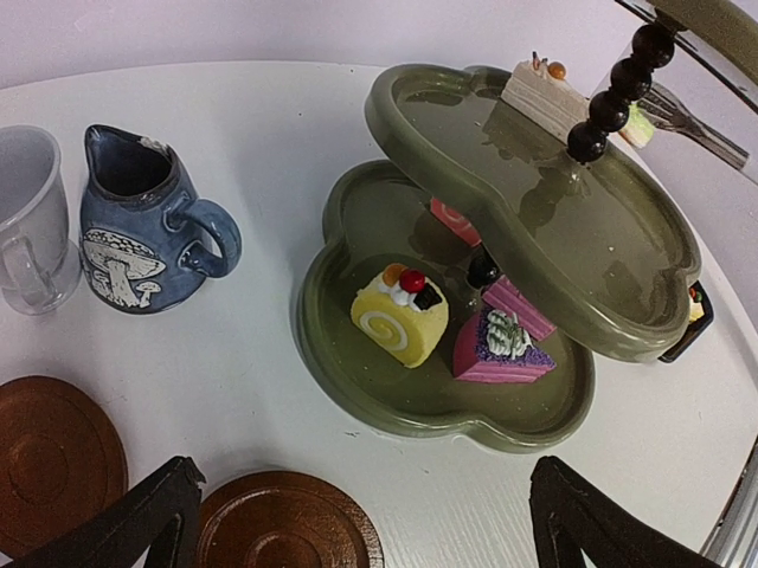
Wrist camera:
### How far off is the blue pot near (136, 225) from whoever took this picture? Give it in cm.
approximately 18.9 centimeters

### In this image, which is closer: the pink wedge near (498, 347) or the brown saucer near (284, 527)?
the brown saucer

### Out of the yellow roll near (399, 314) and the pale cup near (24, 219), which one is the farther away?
the yellow roll

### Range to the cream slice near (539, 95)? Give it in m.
approximately 0.248 meters

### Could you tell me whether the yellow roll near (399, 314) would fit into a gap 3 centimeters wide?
nope

